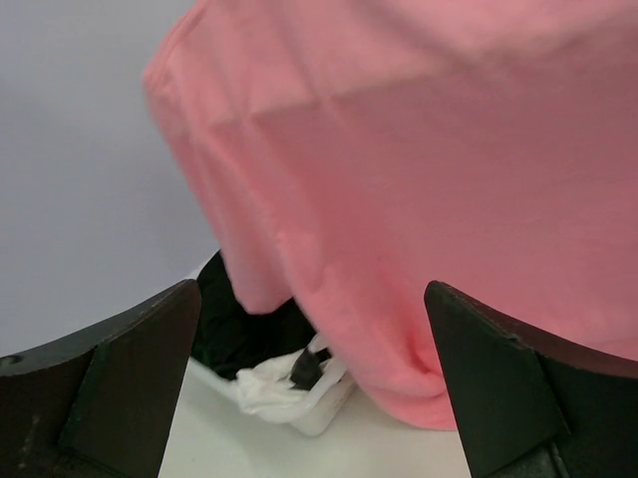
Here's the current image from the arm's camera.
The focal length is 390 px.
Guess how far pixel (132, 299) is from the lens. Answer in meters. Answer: 0.649 m
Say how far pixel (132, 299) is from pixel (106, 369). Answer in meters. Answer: 0.631 m
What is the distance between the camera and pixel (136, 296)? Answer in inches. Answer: 25.6 in
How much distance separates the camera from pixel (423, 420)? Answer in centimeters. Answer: 39.7 cm
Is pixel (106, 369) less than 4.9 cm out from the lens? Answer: no
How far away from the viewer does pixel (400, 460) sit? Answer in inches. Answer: 15.4 in
